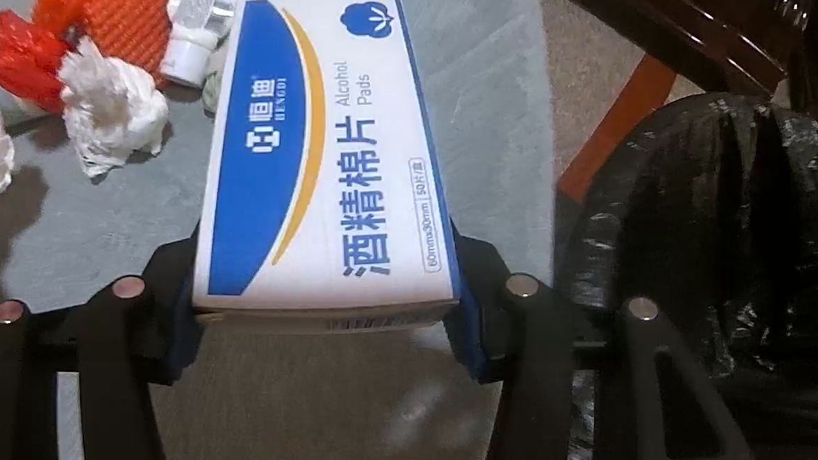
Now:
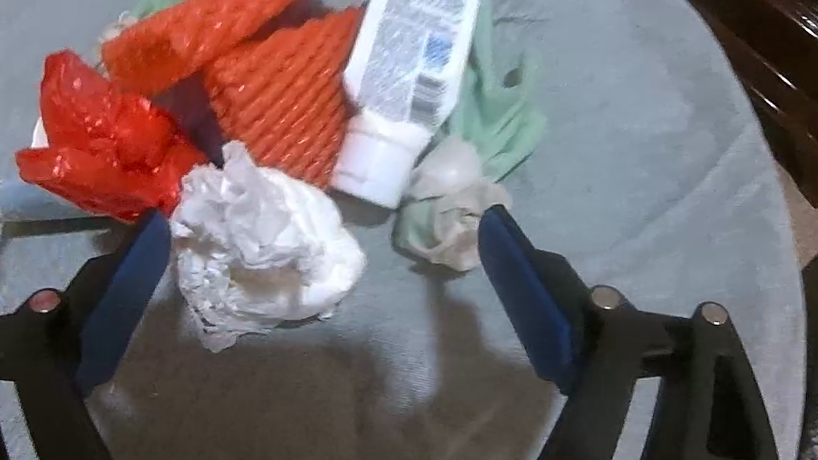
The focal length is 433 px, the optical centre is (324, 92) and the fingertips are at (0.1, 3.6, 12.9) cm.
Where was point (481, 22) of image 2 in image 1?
out of view
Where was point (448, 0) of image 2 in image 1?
out of view
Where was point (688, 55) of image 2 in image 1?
out of view
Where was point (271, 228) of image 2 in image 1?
[104, 80]
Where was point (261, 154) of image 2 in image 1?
[112, 53]
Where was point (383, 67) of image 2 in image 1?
out of view
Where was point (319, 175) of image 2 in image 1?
[154, 69]
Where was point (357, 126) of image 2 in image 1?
[172, 35]
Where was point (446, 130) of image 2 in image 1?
[229, 32]
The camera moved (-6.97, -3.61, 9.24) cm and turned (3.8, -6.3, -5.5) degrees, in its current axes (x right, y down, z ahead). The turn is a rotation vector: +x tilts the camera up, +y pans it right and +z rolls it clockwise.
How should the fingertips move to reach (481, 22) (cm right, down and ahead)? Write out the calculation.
Match in image 1: out of view, so can't triangulate
Depth ≈ 20.2 cm
Right of the camera ≈ 7.8 cm
Down from the camera ≈ -3.5 cm
Offset = (right, down, depth) - fingertips = (7.8, -3.5, 20.2) - (0.1, 3.6, 12.9) = (7.7, -7.1, 7.3) cm
Would closing now pinch that exact spot? no
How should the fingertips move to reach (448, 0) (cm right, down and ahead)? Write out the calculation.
Match in image 1: out of view, so can't triangulate
Depth ≈ 18.1 cm
Right of the camera ≈ 5.4 cm
Down from the camera ≈ -4.0 cm
Offset = (right, down, depth) - fingertips = (5.4, -4.0, 18.1) - (0.1, 3.6, 12.9) = (5.3, -7.6, 5.2) cm
Would closing now pinch that exact spot? no
